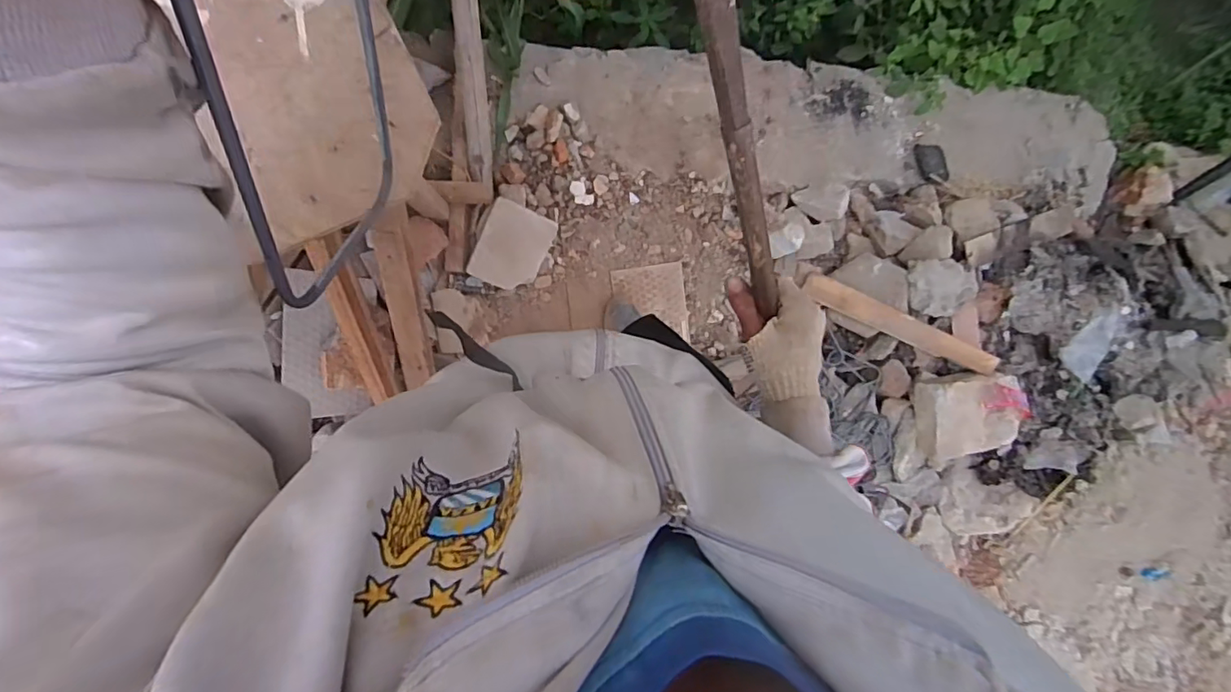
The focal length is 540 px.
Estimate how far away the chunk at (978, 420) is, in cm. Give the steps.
Opposite edges: (913, 415), (1030, 415)
Real size: about 31.3 cm
Size in pixels = 1030 - 913 = 117 px
Depth = focal length * real size / size in pixels = 540 * 31.3 / 117 = 144.5 cm
